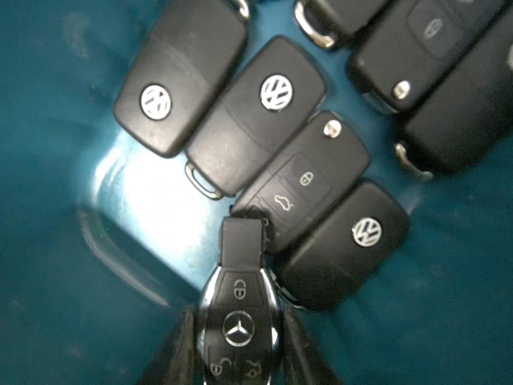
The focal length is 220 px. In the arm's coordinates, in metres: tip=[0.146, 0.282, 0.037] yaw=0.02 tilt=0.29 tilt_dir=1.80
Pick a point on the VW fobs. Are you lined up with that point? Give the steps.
VW fobs: pixel (255, 115)
Where the gripper would land: (246, 316)
Offset right in the picture ≈ 0.003 m
Offset up in the picture ≈ 0.080 m
Picture right, in the arm's axes = (cos(yaw), sin(yaw)) = (cos(0.02), sin(0.02)) = (1.000, 0.020)
Picture up, in the arm's axes = (-sin(yaw), cos(yaw)) = (-0.020, 1.000)
Move = offset right × picture right + offset up × picture up = 0.003 × (1.000, 0.020) + 0.080 × (-0.020, 1.000) = (0.001, 0.080) m
Goal = tip + move = (0.146, 0.282) + (0.001, 0.080) = (0.147, 0.362) m
Distance to move = √(0.001² + 0.080²) = 0.080 m
Lined up (within 0.02 m)? 0.080 ≥ 0.02, so no
